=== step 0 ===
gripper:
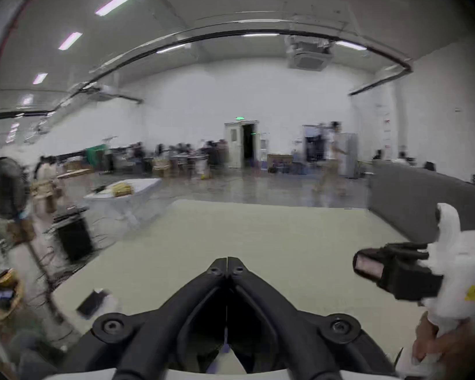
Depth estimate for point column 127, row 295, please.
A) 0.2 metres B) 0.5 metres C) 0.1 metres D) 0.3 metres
B
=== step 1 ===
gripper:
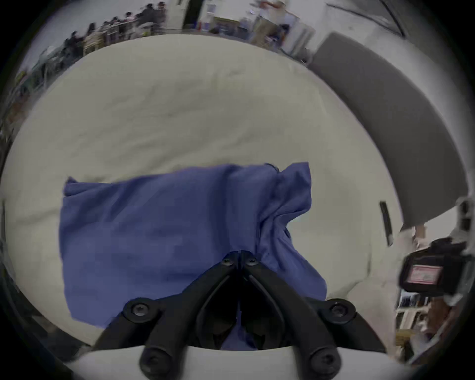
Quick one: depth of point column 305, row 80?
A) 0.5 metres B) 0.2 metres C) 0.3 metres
A
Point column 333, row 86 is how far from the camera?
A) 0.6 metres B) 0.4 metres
A
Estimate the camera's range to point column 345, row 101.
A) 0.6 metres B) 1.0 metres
A
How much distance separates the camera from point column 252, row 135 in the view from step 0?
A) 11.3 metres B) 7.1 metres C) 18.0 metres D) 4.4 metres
B
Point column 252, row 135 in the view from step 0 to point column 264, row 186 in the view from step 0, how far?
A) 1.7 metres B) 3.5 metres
B
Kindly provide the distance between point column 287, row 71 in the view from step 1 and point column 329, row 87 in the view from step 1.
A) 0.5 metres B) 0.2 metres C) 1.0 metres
A
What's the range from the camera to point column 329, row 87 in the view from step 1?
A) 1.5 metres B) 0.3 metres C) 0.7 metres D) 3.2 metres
C
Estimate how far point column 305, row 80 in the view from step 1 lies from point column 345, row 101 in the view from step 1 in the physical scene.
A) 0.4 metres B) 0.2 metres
A
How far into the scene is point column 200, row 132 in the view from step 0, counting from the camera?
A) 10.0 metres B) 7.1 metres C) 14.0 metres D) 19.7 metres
B
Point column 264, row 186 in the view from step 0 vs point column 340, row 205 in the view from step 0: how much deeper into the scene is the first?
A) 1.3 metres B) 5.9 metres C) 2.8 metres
A
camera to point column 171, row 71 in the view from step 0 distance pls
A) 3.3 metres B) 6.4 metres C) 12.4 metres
B
